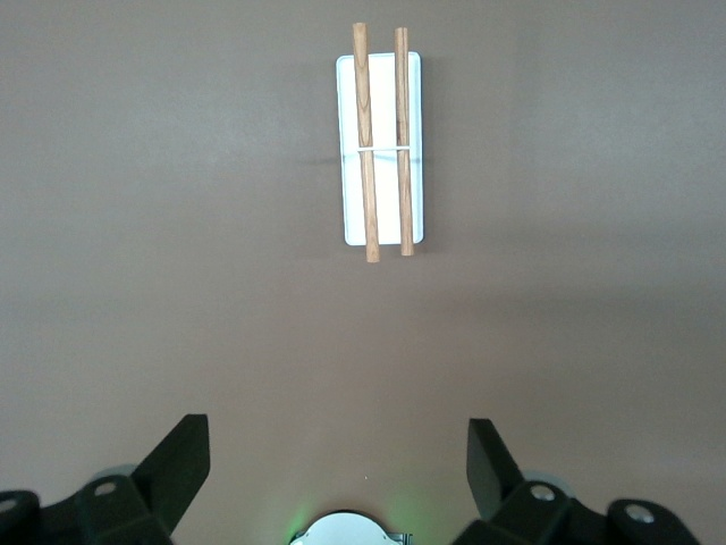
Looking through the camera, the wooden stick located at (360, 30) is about 0.43m away.
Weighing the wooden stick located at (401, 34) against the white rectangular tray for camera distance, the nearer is the wooden stick.
